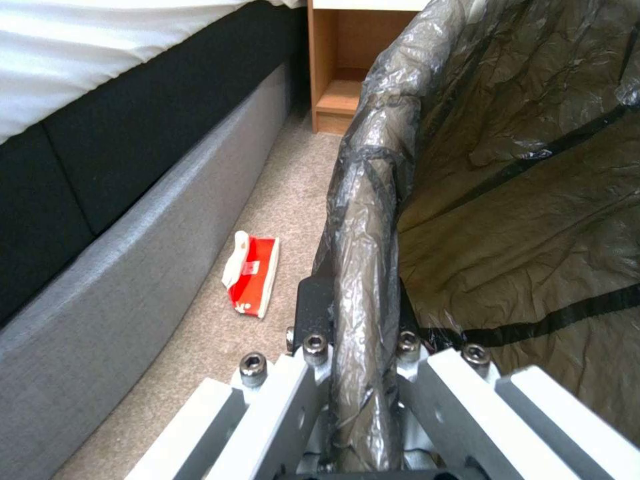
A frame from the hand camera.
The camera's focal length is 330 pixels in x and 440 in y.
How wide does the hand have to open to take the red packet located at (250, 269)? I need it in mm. 97 mm
